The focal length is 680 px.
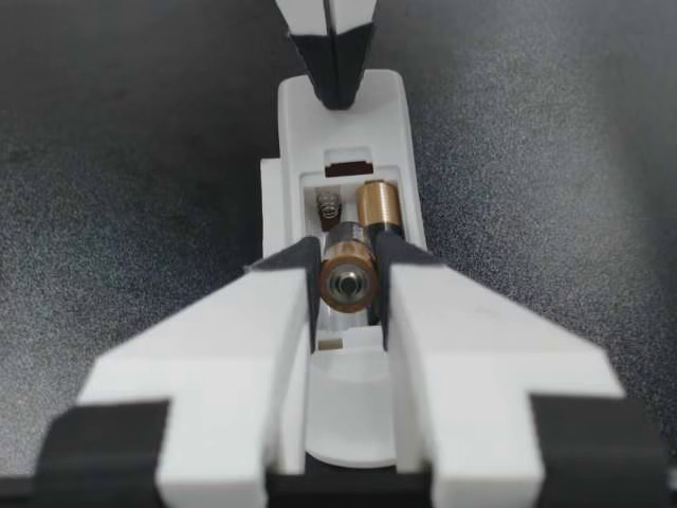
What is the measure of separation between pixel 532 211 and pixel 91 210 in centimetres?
16.2

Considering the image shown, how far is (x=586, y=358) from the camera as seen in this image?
2.66 inches

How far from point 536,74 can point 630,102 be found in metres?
0.039

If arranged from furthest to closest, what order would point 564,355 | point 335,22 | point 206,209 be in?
point 206,209 > point 335,22 > point 564,355

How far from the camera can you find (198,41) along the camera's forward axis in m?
0.292

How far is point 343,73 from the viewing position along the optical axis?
0.220 metres

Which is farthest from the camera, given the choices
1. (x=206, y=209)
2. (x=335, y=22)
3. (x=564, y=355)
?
(x=206, y=209)

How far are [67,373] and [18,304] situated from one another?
33 millimetres

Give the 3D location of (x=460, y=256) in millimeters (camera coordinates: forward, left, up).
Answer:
(235, -44, 2)

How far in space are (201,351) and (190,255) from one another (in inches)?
6.78

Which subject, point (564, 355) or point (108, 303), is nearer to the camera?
point (564, 355)

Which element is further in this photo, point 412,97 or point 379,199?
point 412,97

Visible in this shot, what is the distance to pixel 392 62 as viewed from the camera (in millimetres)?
283

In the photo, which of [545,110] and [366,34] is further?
[545,110]

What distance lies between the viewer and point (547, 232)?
239mm

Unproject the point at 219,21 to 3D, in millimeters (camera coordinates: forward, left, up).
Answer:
(298, 51, 107)

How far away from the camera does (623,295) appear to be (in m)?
0.226

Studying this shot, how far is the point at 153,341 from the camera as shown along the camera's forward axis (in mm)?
74

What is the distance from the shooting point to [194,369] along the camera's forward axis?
0.067 metres

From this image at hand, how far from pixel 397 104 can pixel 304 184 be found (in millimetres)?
45

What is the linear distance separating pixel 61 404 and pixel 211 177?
97mm

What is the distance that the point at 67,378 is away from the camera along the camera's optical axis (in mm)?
217

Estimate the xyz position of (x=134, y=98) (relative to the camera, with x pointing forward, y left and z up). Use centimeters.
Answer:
(27.7, 8.2, 6.8)
